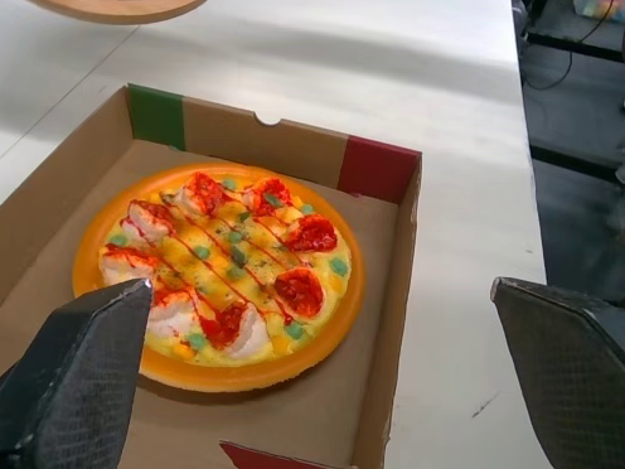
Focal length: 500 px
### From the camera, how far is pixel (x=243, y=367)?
24.5 centimeters

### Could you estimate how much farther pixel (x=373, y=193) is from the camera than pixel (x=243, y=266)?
8.1 centimeters

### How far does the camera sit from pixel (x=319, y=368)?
27.0 centimeters

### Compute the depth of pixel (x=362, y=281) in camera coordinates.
29.8 centimeters

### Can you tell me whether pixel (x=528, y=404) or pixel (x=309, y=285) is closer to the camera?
Pixel (x=528, y=404)

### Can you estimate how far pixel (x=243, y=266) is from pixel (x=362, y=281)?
7.0 centimeters

